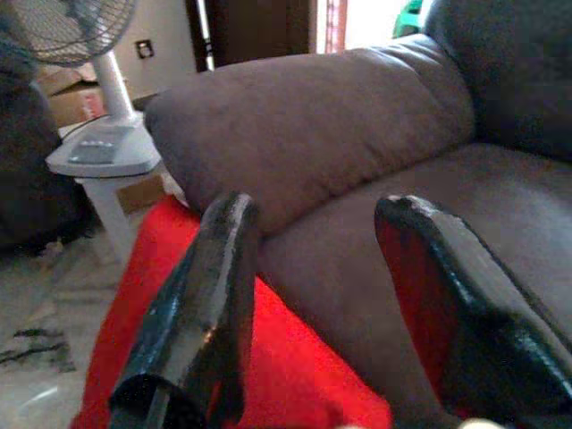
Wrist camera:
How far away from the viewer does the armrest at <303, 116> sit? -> The z-distance from the camera to the armrest at <303, 116> is 47.5 centimeters.
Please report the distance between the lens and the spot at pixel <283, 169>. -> From the look of it, the spot at pixel <283, 169> is 44.4 centimeters from the camera.
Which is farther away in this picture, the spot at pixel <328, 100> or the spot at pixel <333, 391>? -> Measured from the camera, the farther of the spot at pixel <328, 100> and the spot at pixel <333, 391> is the spot at pixel <328, 100>.
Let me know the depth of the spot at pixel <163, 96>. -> From the viewpoint of this photo, the spot at pixel <163, 96> is 49.4 centimeters away.
